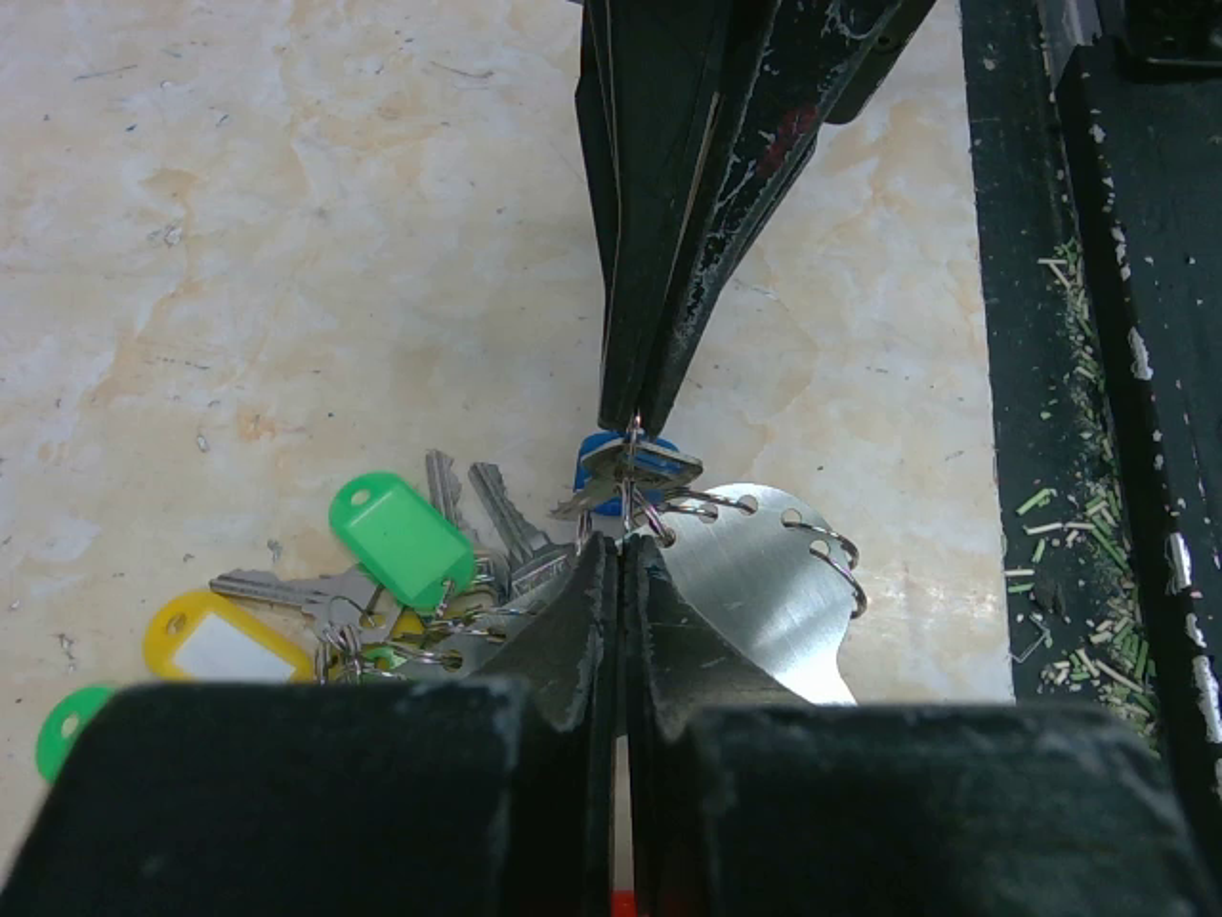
### Any green tag in view? (yes/no)
yes

### Where in the image do you see a yellow tag, and how far from the camera (in cm)?
x=201, y=648, 17.7 centimetres

### is there a metal plate here
(yes/no)
yes

